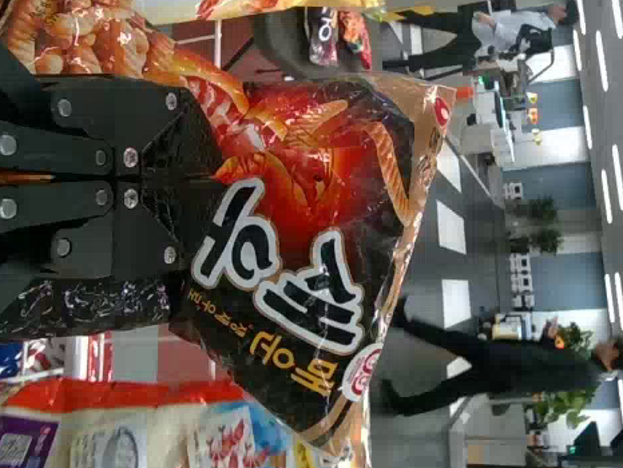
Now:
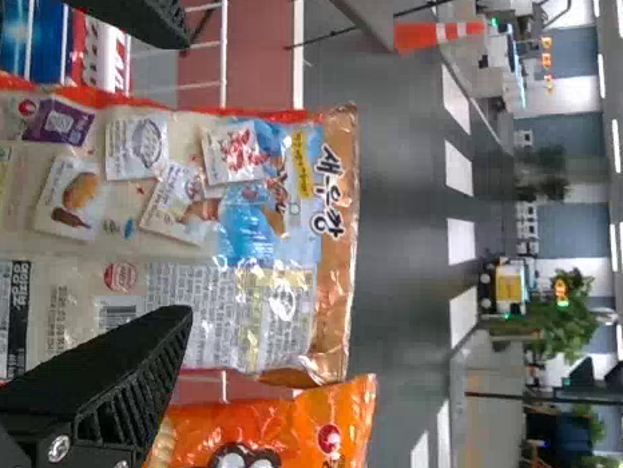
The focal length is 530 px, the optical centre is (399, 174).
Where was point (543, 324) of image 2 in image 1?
[543, 385]
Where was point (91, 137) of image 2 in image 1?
[51, 462]
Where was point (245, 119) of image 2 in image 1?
[238, 405]
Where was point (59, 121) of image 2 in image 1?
[13, 446]
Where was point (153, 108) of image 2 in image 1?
[129, 408]
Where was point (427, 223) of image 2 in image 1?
[421, 287]
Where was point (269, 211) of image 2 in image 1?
out of view
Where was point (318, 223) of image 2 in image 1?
out of view
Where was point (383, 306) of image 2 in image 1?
[378, 379]
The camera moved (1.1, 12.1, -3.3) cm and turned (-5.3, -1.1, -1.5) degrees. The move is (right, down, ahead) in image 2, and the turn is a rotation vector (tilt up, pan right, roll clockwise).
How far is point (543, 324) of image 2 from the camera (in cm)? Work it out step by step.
Match in image 1: (543, 385)
Lens distortion: small
Without the rotation = (543, 385) rotated by (5.3, 1.1, 1.5) degrees = (544, 335)
Parallax in y = 335 - 324 = 11 px
Pixels from centre = 335 - 174 = 161 px
Depth = (focal length × move down - pixels from centre × move ahead) / parallax = (530 × 12.1 - 161 × (-3.3)) / 11 = (6413 - (-531.3)) / 11 = 6944.3 / 11 = 631.3 cm
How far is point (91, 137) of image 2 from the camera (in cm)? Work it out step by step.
Match in image 1: (51, 462)
Lens distortion: small
Without the rotation = (51, 462) rotated by (5.3, 1.1, 1.5) degrees = (73, 390)
Parallax in y = 390 - 137 = 253 px
Pixels from centre = 390 - 174 = 216 px
Depth = (focal length × move down - pixels from centre × move ahead) / parallax = (530 × 12.1 - 216 × (-3.3)) / 253 = (6413 - (-712.8)) / 253 = 7125.8 / 253 = 28.2 cm
